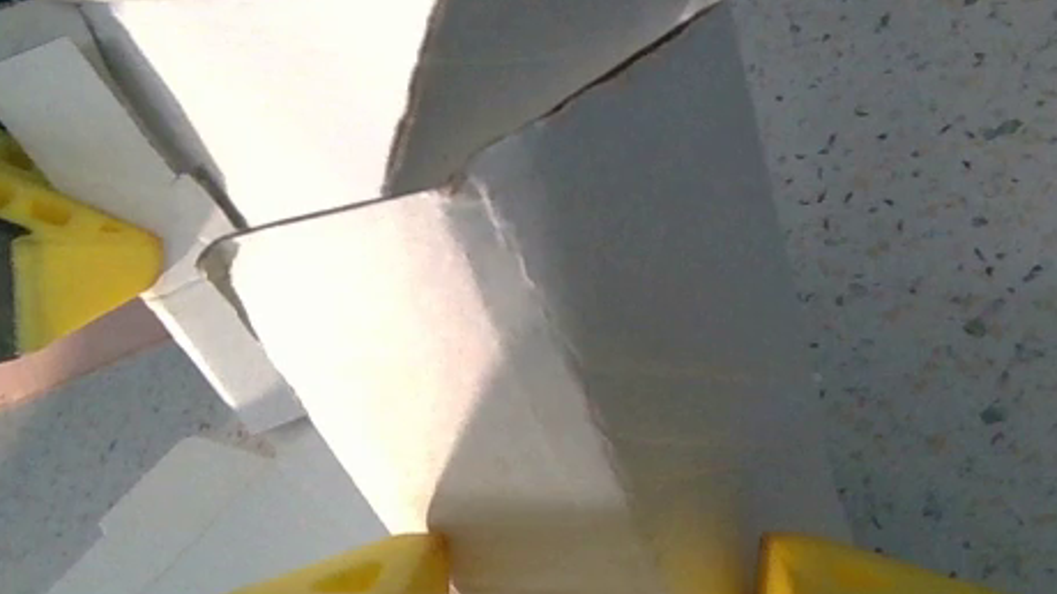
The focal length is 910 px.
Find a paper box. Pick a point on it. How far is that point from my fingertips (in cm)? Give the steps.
Where the fingertips would meet: at (599, 581), depth ≈ 9.3 cm
Paper box: at (461, 109), depth ≈ 6.5 cm
Ahead = object depth − fingertip depth = 6.5 − 9.3 = -2.8 cm
Right of the fingertips ≈ -1.0 cm
Down from the fingertips ≈ -4.5 cm
Straight-line distance = √(ahead² + right² + down²) = √((-2.8)² + (-1.0)² + (-4.5)²) = 5.4 cm
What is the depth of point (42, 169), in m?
0.23
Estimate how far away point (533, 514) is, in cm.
8.1
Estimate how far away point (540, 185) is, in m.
0.07
